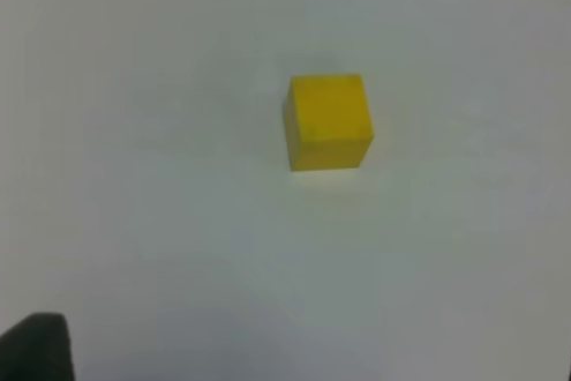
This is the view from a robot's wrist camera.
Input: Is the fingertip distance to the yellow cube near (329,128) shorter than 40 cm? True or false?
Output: true
